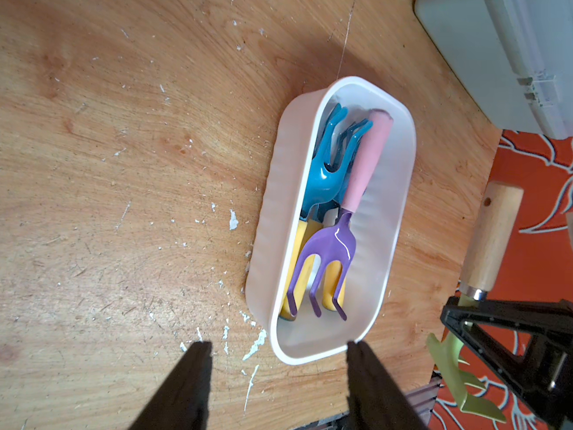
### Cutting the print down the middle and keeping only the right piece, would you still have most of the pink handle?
yes

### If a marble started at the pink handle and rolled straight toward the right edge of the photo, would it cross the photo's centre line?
no

